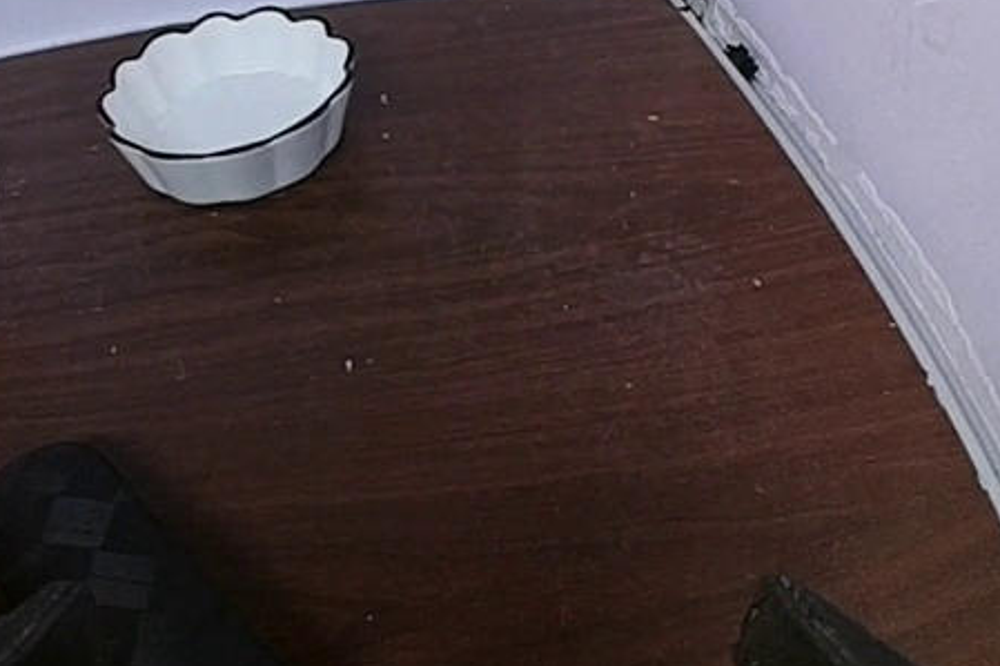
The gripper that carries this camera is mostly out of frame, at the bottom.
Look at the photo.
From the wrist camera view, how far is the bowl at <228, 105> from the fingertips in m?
0.374
